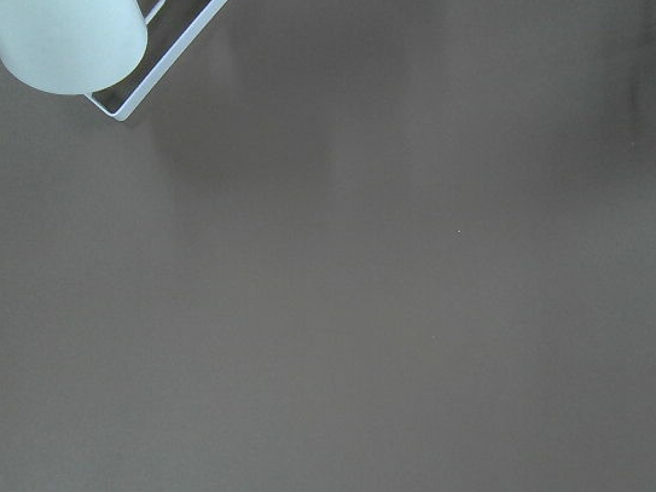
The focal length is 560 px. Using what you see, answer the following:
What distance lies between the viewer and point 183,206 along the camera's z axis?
1.241 ft

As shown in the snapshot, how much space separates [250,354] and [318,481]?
9.6cm

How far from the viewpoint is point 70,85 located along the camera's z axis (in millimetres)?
290

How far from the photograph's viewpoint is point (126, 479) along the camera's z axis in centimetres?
37.6

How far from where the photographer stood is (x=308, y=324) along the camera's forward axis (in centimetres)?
37.2

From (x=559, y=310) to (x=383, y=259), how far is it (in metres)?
0.121

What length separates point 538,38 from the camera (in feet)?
1.215

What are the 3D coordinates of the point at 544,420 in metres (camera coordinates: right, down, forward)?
(0.143, 0.115, 0.364)

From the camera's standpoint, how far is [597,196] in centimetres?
36.6

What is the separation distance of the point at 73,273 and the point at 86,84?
14.2cm

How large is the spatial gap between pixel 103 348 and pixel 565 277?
1.020ft

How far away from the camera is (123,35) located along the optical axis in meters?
0.289

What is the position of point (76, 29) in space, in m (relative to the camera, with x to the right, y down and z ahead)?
(-0.117, -0.101, 0.268)

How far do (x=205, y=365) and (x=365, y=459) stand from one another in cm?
12.3

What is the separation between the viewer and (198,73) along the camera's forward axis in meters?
0.380

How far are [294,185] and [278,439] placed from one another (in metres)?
0.169

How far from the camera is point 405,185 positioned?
37.2 cm

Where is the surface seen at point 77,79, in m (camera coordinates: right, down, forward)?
(-0.125, -0.084, 0.288)
